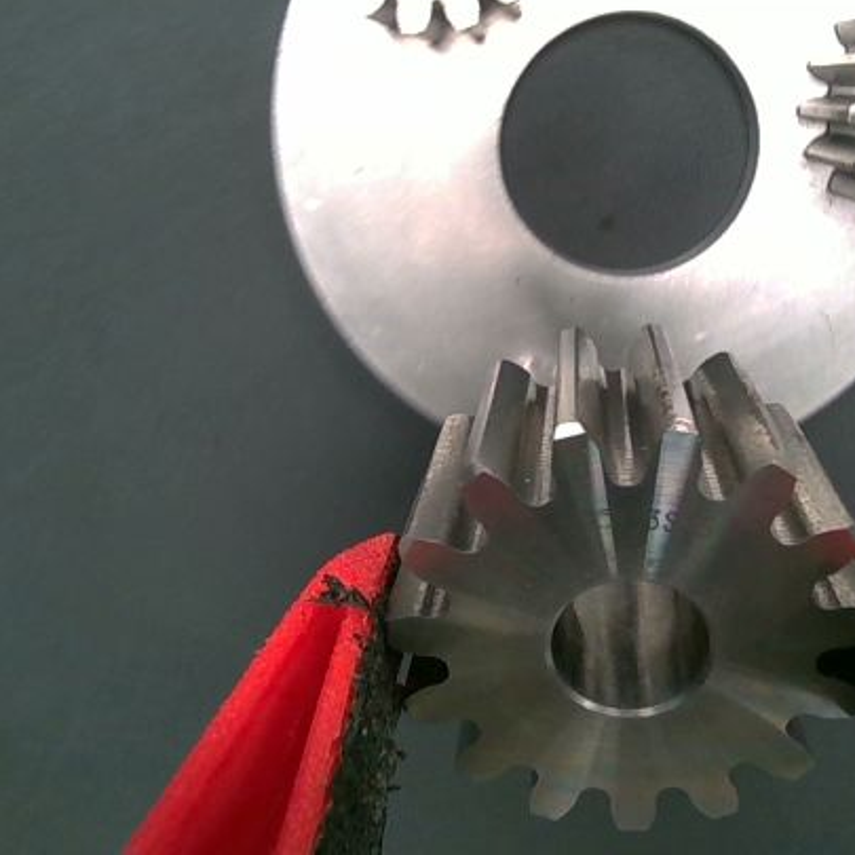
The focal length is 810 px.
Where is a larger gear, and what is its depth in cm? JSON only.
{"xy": [712, 526], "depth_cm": 7.5}
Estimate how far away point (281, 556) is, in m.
0.187
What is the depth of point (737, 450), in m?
0.078
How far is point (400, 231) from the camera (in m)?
0.158
